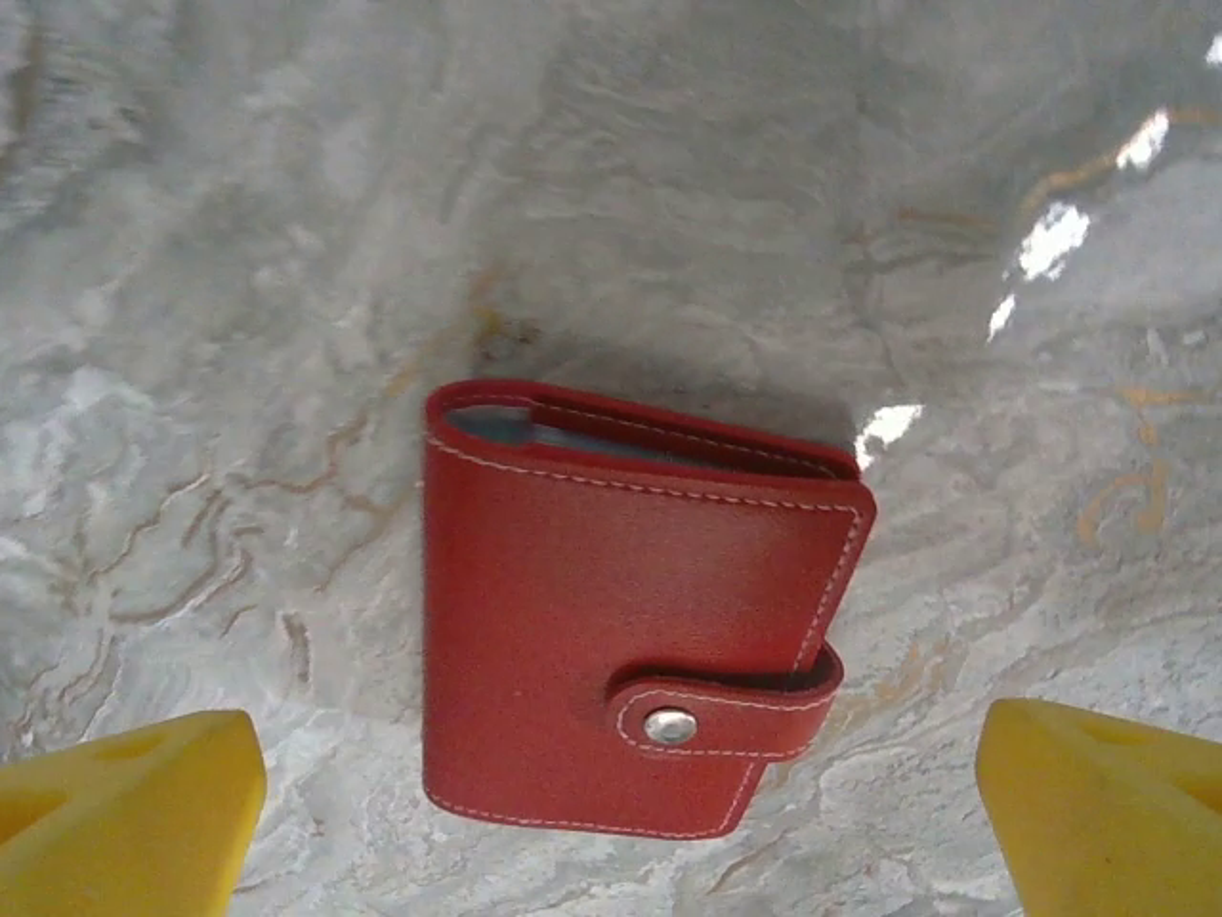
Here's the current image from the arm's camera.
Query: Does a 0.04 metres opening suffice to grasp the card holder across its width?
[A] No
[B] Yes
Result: A
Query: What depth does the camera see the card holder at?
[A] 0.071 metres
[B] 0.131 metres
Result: B
